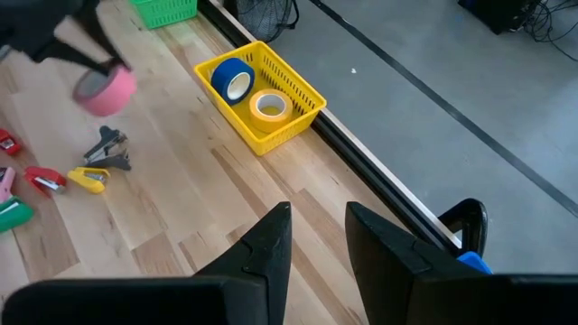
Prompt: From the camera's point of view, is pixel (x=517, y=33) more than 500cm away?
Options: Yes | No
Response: No

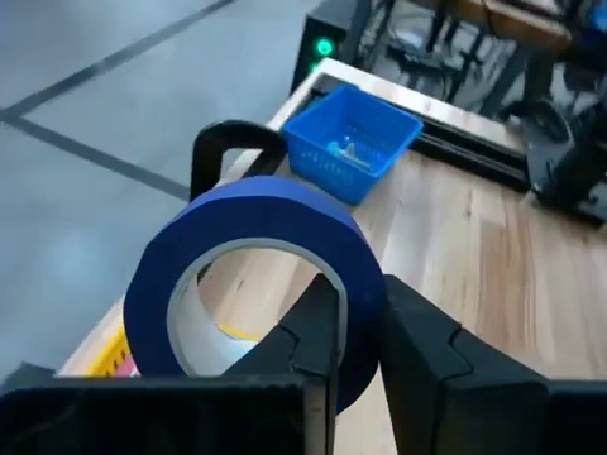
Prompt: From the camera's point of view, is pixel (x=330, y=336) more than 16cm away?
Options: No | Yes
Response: No

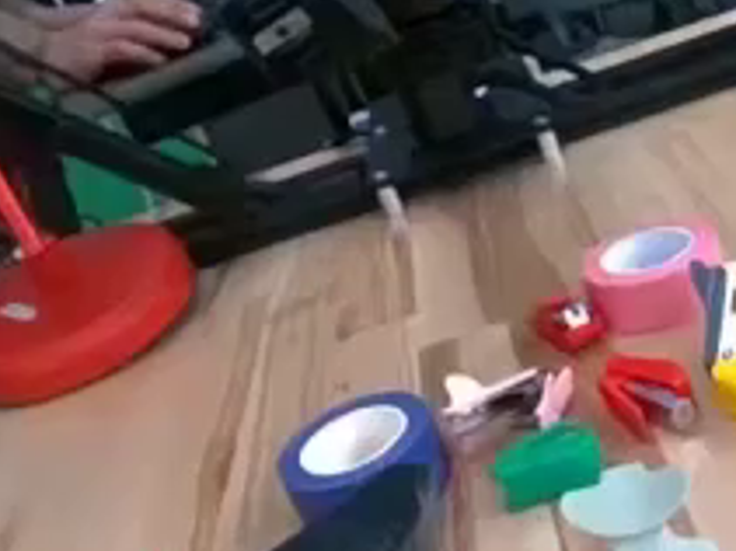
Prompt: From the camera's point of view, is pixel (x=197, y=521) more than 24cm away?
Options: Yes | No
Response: Yes

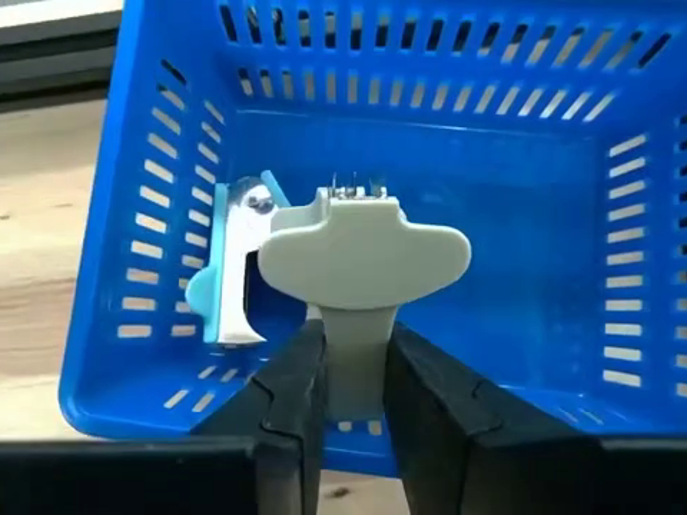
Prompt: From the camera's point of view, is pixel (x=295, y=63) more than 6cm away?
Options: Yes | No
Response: Yes

